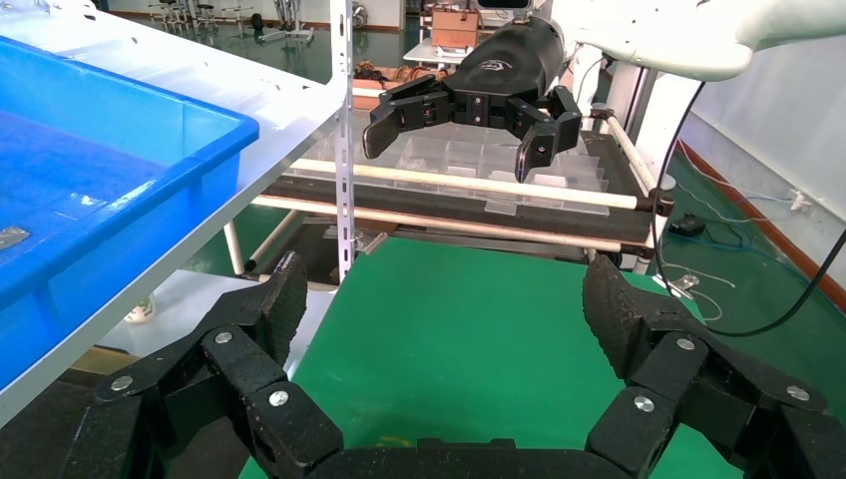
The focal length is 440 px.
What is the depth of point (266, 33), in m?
5.741
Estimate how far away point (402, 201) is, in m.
1.030
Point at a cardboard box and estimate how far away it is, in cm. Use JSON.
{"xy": [453, 24], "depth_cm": 301.8}
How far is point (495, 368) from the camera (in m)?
0.609
